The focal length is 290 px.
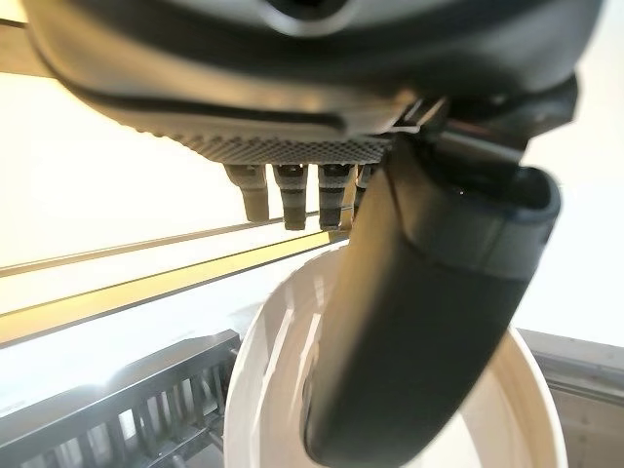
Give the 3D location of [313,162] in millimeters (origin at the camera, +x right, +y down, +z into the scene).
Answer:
(-3, -26, 91)

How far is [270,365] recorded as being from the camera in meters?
0.24

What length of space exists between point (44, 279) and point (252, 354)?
32.9 cm

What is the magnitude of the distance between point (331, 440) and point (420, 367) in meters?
0.04

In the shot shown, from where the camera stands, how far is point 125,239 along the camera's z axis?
447 millimetres

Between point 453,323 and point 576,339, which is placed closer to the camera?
point 453,323

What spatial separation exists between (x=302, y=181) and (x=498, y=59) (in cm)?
10.0

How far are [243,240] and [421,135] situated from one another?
56.7 cm

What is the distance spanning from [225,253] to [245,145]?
52.2 cm

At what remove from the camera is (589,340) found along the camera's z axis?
0.656ft

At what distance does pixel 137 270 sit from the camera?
456mm

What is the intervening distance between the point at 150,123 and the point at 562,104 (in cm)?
7.2

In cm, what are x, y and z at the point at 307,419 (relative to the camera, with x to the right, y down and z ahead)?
(-0.5, 4.9, 8.5)

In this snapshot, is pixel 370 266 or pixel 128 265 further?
pixel 128 265

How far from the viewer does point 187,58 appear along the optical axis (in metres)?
0.04

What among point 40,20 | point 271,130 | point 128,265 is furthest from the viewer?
point 128,265

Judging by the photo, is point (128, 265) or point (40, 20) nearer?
point (40, 20)

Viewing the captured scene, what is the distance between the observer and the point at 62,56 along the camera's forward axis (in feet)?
0.14

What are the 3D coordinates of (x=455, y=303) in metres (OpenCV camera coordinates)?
(0.024, 0.011, 0.055)

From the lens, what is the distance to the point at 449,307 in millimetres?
56

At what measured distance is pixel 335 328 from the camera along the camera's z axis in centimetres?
7.1

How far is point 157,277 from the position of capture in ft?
1.48

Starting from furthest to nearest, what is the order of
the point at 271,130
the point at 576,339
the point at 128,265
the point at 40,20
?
the point at 128,265
the point at 576,339
the point at 271,130
the point at 40,20
